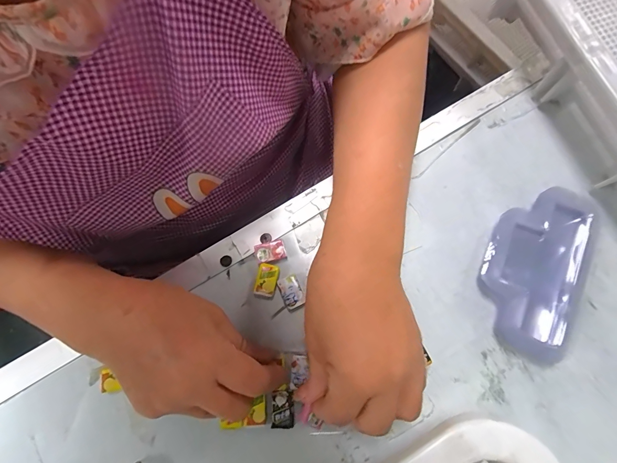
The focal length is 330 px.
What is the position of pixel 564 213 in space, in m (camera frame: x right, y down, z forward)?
(0.219, -0.015, 0.282)

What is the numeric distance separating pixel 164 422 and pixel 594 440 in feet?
1.07

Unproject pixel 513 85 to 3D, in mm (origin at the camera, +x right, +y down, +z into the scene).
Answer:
(200, -142, 322)

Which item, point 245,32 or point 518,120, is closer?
point 245,32

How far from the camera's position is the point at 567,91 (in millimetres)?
305

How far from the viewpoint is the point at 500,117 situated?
0.32 meters

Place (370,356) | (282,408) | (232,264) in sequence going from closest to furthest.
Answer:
(370,356) → (282,408) → (232,264)

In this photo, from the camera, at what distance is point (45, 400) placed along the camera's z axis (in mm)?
258

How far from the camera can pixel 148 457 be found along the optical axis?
0.25 metres

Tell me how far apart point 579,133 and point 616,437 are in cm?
26.0

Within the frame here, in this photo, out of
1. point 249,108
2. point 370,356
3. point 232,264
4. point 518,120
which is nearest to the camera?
point 370,356

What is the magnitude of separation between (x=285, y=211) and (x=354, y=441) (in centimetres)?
19.0

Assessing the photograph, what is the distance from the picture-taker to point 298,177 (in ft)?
1.12

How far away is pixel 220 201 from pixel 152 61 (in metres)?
0.16

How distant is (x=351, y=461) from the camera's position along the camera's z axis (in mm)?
246

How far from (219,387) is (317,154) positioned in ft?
0.78

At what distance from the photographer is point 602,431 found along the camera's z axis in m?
0.25

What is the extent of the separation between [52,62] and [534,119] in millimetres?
382

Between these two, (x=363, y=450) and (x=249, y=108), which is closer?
(x=249, y=108)

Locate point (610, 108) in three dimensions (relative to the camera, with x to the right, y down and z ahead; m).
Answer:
(0.230, -0.093, 0.251)

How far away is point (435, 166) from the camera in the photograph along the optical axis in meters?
0.31

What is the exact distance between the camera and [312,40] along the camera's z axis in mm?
257

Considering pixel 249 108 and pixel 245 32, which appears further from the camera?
pixel 249 108
